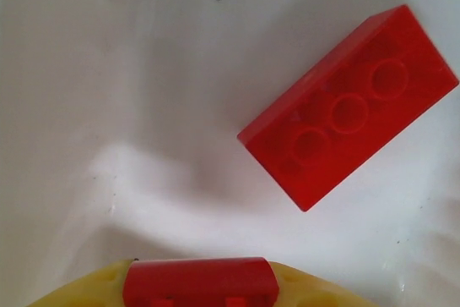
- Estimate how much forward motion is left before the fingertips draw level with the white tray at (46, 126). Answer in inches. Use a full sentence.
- Measured along the approach axis, the fingertips are short of the white tray at (46, 126) by 2.1 inches.
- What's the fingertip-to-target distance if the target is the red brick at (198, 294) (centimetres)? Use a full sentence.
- The gap from the gripper tips to the red brick at (198, 294) is around 2.9 centimetres.
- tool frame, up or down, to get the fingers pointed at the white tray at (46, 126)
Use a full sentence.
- To aim directly at the white tray at (46, 126), the end effector must shift, in its own frame, up.
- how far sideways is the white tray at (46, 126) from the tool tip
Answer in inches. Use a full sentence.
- The lateral offset of the white tray at (46, 126) from the gripper fingertips is 2.4 inches to the left.
